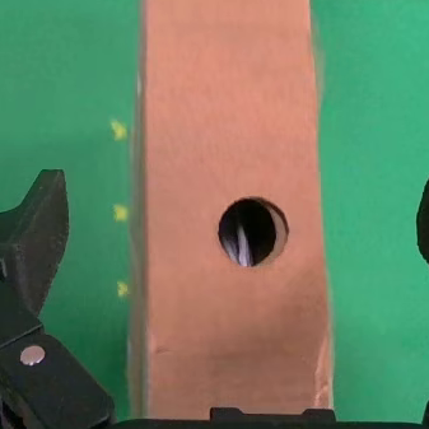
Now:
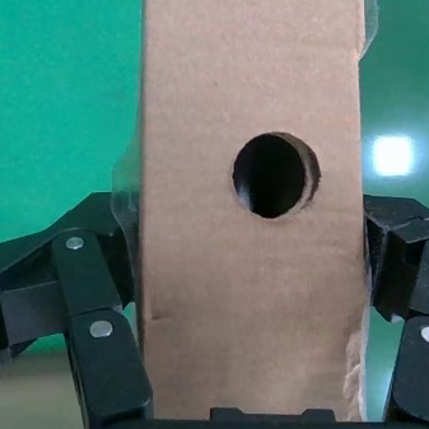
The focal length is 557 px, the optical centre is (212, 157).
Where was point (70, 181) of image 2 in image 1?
[394, 251]
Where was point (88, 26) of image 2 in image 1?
[408, 38]
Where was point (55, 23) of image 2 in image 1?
[365, 37]
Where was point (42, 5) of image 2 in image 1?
[348, 15]
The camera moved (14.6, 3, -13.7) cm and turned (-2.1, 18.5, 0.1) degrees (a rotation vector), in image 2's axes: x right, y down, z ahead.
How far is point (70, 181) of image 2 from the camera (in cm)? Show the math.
Same point in image 1: (394, 251)
Lens distortion: small
Without the rotation = (394, 251) rotated by (2.1, -18.5, -0.1) degrees = (208, 226)
Disparity in x = 208 - 70 = 138 px
Pixels from centre = 208 - 212 = -4 px
Depth = (focal length * move right - pixels from centre * move ahead) / disparity = (557 * 14.6 - (-4) * (-13.7)) / 138 = (8132.2 - 54.8) / 138 = 8077.4 / 138 = 58.5 cm
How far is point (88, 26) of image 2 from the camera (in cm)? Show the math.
Same point in image 1: (408, 38)
Lens distortion: small
Without the rotation = (408, 38) rotated by (2.1, -18.5, -0.1) degrees = (221, 24)
Disparity in x = 221 - 88 = 133 px
Pixels from centre = 221 - 212 = 9 px
Depth = (focal length * move right - pixels from centre * move ahead) / disparity = (557 * 14.6 - 9 * (-13.7)) / 133 = (8132.2 - (-123.3)) / 133 = 8255.5 / 133 = 62.1 cm
